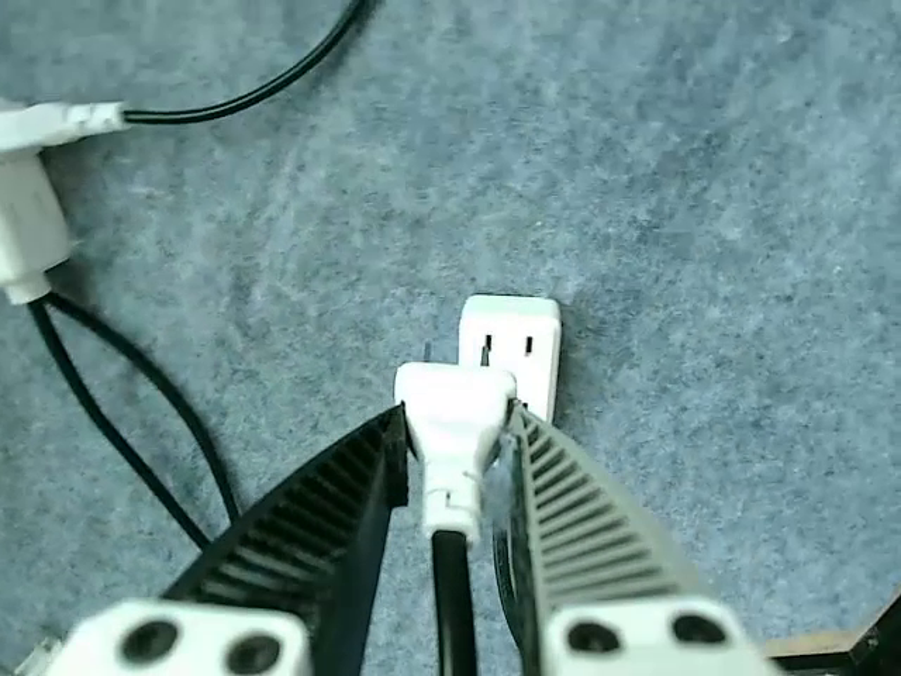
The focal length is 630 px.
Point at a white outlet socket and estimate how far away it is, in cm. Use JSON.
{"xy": [510, 347], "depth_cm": 18.6}
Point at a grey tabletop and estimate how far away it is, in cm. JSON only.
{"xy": [703, 211], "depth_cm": 18.8}
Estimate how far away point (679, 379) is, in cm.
20.9
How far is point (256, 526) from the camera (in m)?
0.09
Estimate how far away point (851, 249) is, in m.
0.19
